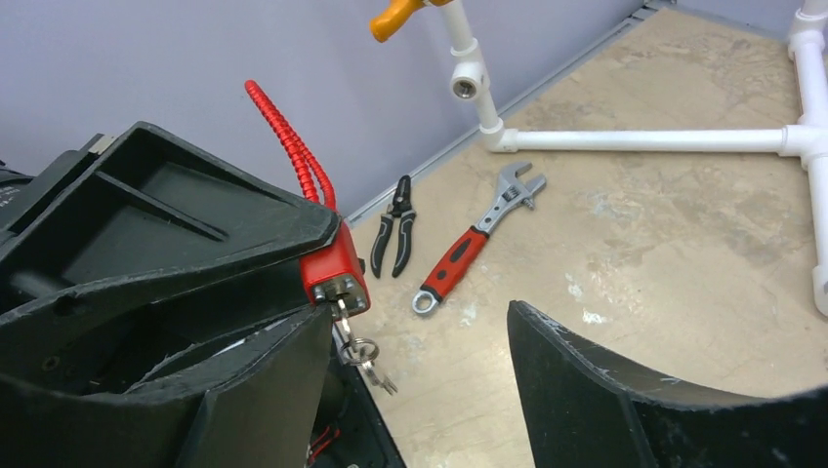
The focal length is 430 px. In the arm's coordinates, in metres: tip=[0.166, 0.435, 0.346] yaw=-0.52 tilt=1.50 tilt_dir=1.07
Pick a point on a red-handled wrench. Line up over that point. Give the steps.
Red-handled wrench: at (476, 239)
Where the gripper would land: below the image
Gap right in the image: about -0.032 m
Gap up in the image: about 0.267 m
Image right, in the arm's axes = (cos(yaw), sin(yaw)) = (cos(-0.52), sin(-0.52)) = (0.868, -0.497)
Image up, in the arm's axes = (-sin(yaw), cos(yaw)) = (0.497, 0.868)
Move = gap right * image right + gap up * image up = -0.032 * (0.868, -0.497) + 0.267 * (0.497, 0.868) = (0.105, 0.248) m
New position = tip + move = (0.166, 0.435) + (0.105, 0.248) = (0.271, 0.683) m
Length of the move = sqrt(0.105^2 + 0.248^2) = 0.269 m
Lined up before the move (within 0.02 m)? 0.269 >= 0.02, so no
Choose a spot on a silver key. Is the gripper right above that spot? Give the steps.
Silver key: at (344, 313)
Where the gripper would land: below the image
Gap right in the image: about -0.023 m
Gap up in the image: about 0.000 m
Image right, in the arm's axes = (cos(yaw), sin(yaw)) = (cos(-0.52), sin(-0.52)) = (0.868, -0.497)
Image up, in the arm's axes = (-sin(yaw), cos(yaw)) = (0.497, 0.868)
Move = gap right * image right + gap up * image up = -0.023 * (0.868, -0.497) + 0.000 * (0.497, 0.868) = (-0.020, 0.011) m
New position = tip + move = (0.166, 0.435) + (-0.020, 0.011) = (0.146, 0.446) m
Length of the move = sqrt((-0.020)^2 + 0.011^2) = 0.023 m
Lined up (within 0.02 m)? 0.023 >= 0.02, so no
